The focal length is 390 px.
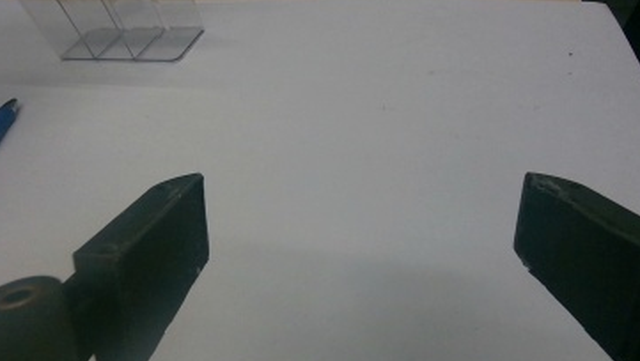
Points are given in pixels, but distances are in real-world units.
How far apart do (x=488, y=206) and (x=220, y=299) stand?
0.460 feet

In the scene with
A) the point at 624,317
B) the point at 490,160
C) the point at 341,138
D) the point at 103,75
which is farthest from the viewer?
the point at 103,75

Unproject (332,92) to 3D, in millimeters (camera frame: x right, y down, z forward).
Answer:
(9, -63, 273)

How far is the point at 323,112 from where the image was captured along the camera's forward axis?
0.854 feet

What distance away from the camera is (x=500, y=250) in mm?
181

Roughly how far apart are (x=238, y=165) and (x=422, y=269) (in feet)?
0.406

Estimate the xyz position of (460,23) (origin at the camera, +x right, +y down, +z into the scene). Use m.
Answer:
(0.116, -0.130, 0.313)

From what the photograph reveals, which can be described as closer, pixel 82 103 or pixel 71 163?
pixel 71 163

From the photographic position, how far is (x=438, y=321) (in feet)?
0.535

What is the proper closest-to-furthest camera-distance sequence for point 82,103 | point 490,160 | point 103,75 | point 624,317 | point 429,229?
point 624,317 < point 429,229 < point 490,160 < point 82,103 < point 103,75

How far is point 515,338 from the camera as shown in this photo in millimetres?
155

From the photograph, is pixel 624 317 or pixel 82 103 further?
pixel 82 103

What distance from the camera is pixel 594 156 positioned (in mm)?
211

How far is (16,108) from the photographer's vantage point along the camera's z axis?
0.999ft

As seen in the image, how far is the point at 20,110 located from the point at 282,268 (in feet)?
0.877

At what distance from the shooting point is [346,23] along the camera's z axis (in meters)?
0.335

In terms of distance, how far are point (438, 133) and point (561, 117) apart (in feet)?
0.250

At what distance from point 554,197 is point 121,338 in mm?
88

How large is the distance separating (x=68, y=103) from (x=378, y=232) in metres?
0.268

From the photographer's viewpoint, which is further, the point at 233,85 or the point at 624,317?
the point at 233,85

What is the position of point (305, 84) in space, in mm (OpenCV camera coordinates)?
(-10, -72, 284)

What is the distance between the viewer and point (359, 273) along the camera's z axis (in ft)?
0.595

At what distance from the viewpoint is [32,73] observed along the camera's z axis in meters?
0.343
